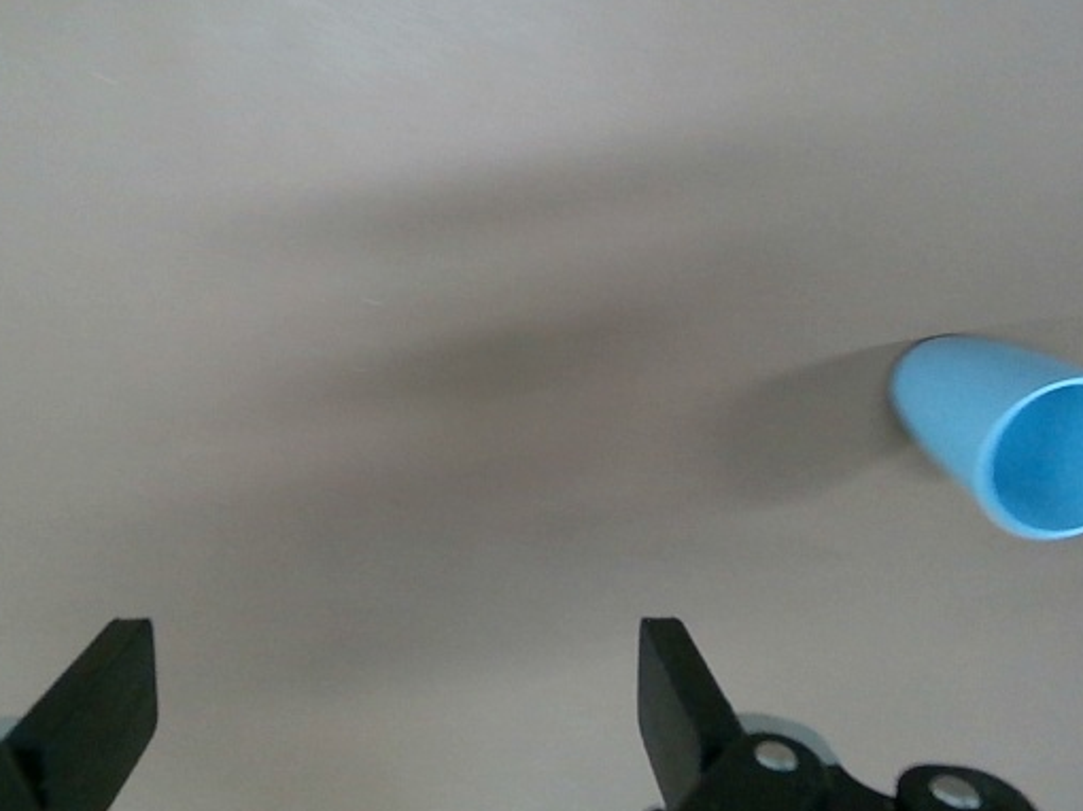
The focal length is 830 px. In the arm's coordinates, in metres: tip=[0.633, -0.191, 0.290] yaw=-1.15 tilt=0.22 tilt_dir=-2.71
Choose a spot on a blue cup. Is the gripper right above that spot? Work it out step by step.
Blue cup: pixel (1060, 421)
Where the gripper would land: (429, 276)
Error right in the image ≈ 0.316 m
Error up in the image ≈ -0.066 m
Image right, in the arm's axes = (cos(yaw), sin(yaw)) = (cos(-1.15), sin(-1.15)) = (0.408, -0.913)
Image up, in the arm's axes = (-sin(yaw), cos(yaw)) = (0.913, 0.408)
Move = error right × image right + error up × image up = 0.316 × (0.408, -0.913) + (-0.066) × (0.913, 0.408) = (0.069, -0.315) m
Target = tip + move = (0.633, -0.191) + (0.069, -0.315) = (0.702, -0.506) m
Length of the move = √(0.069² + (-0.315)²) = 0.322 m
Lined up (within 0.02 m)? 0.322 ≥ 0.02, so no
